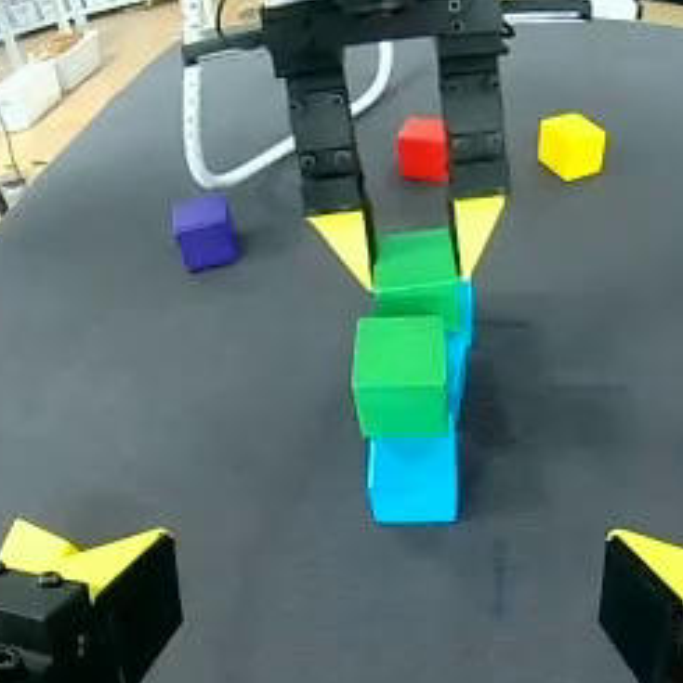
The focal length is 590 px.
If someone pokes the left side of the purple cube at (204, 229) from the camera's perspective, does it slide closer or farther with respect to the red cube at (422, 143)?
Closer.
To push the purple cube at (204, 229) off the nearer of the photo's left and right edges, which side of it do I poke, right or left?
Right.
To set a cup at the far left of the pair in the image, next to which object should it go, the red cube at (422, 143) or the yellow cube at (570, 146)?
The red cube.
